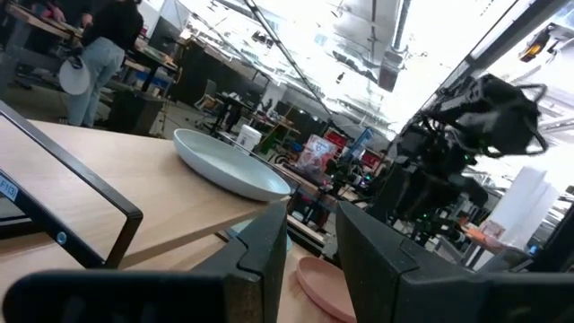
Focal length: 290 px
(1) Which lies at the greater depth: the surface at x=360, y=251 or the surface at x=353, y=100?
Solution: The surface at x=353, y=100.
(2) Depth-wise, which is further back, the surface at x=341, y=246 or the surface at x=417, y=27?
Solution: The surface at x=417, y=27.
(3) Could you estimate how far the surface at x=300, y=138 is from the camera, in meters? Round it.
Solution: 4.9 m.
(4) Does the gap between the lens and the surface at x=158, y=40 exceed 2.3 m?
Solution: Yes.
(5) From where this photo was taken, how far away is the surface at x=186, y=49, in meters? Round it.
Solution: 4.8 m.
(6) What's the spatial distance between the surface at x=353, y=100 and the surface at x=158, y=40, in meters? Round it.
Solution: 3.2 m.
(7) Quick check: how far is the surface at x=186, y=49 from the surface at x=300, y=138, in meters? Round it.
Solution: 2.4 m.
